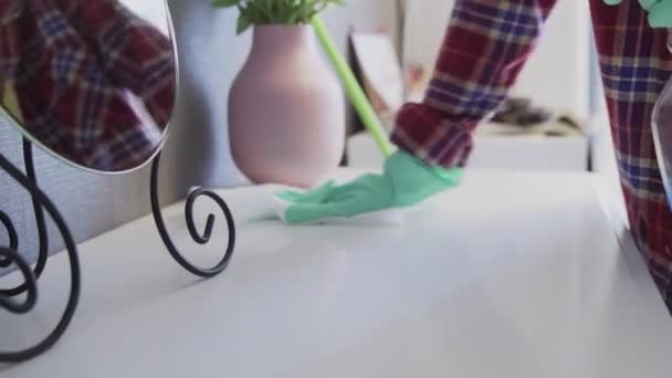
What's the distance to the green rubber glove near (x=371, y=190) from the camera position? -> 1.47 metres.
Tell me the width of the black metal scrollwork near (x=192, y=226) in the real world. -> 0.07 metres.
Which of these two is further from the camera: the black metal scrollwork near (x=192, y=226), the shirt cuff? -> The shirt cuff.
Before I do anything, I need to know how wide the pink ceramic vase is. -> 0.15 metres.
Where along the depth axis is the pink ceramic vase, counting from the camera? -> 1.60 metres.
